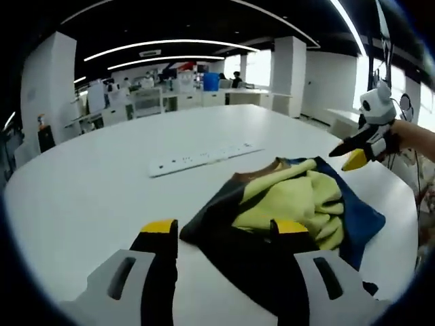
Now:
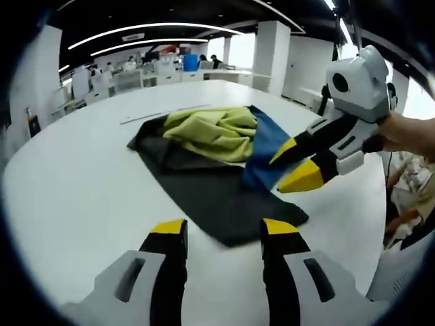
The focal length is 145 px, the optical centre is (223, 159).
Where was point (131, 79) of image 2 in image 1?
[150, 97]
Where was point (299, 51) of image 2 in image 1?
[315, 67]
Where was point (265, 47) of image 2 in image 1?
[282, 65]
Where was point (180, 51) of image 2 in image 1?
[198, 69]
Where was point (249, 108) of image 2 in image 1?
[314, 160]
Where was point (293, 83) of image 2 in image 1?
[311, 101]
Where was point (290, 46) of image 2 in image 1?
[307, 62]
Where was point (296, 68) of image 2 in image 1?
[314, 85]
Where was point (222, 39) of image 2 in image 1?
[238, 56]
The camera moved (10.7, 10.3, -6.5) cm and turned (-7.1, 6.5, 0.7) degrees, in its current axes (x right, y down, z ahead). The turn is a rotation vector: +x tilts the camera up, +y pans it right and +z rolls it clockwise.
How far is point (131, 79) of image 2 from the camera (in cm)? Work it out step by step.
Match in image 1: (150, 97)
Lens distortion: too large to triangulate
Depth ≈ 151.6 cm
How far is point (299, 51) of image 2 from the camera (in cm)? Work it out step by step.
Match in image 1: (315, 67)
Lens distortion: too large to triangulate
Depth ≈ 335.6 cm
